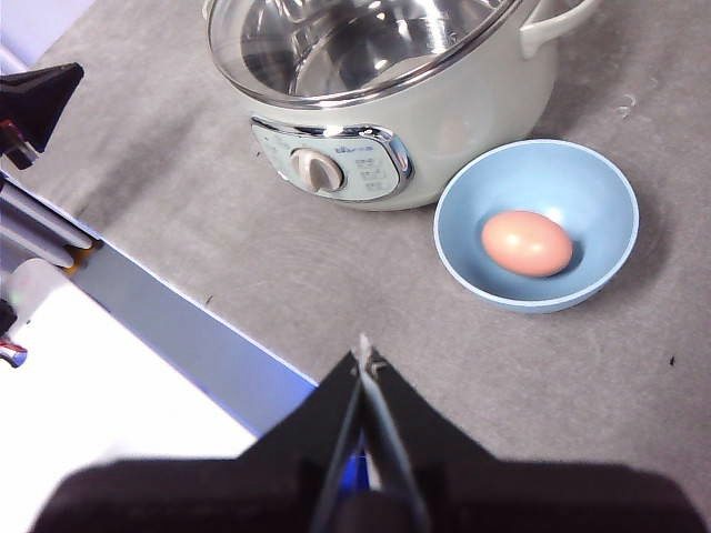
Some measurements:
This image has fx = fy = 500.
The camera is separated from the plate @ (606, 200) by 13 in.
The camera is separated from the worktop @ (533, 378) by 13 in.
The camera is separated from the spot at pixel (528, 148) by 13 in.
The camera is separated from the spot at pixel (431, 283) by 15 in.
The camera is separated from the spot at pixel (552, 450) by 12 in.
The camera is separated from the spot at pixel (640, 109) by 15 in.
